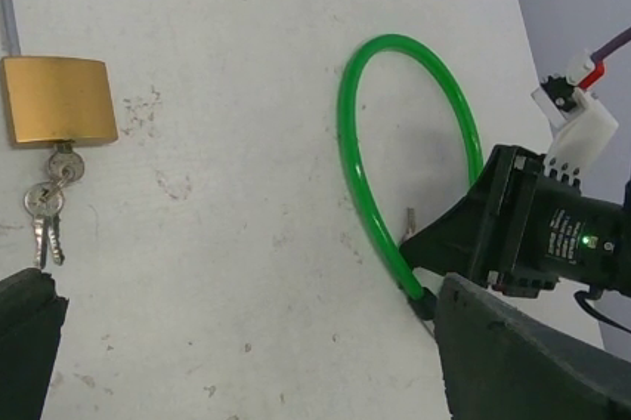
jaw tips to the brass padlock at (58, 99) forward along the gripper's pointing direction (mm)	173
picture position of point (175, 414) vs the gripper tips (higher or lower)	lower
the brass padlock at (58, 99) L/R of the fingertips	left
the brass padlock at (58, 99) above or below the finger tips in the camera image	above
